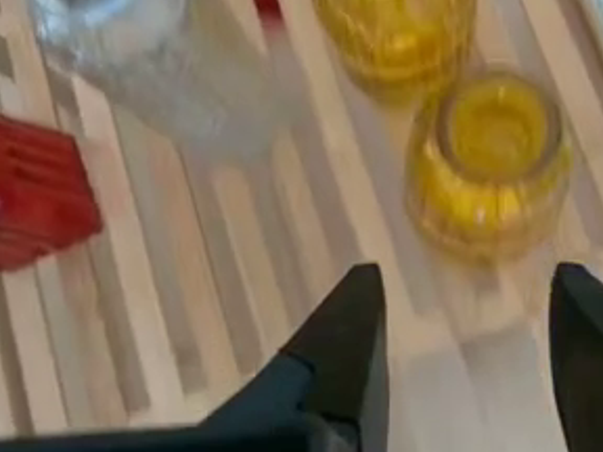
Q1. Measure how much further back pixel (405, 348) is relative to the yellow vases seen at (484, 157).
A1. 0.103 m

Q2. Compute the depth of pixel (587, 65) in camera coordinates.
A2. 0.296 m

Q3. Distance from pixel (507, 298) to the yellow vases seen at (484, 157)?
A3. 0.114 m

Q4. From where this photo was taken, how far away is pixel (601, 42)?
A4. 0.294 m

Q5. Determine the distance from pixel (442, 442) to pixel (587, 65).
A5. 0.266 m

Q6. What's the length of the vector from pixel (405, 348) to pixel (534, 13)?
A6. 0.167 m

